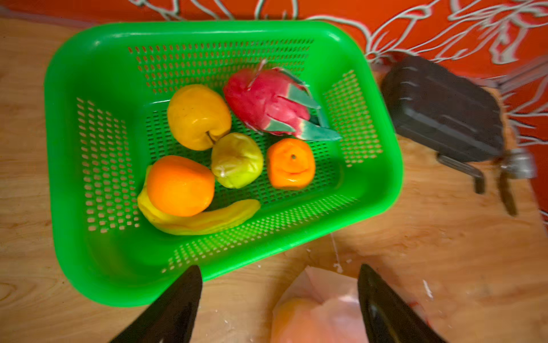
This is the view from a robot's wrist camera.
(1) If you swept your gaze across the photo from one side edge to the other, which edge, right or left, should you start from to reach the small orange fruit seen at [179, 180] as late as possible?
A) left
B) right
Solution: B
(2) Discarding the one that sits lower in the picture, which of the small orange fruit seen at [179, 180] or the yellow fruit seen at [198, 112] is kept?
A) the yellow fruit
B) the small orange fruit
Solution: A
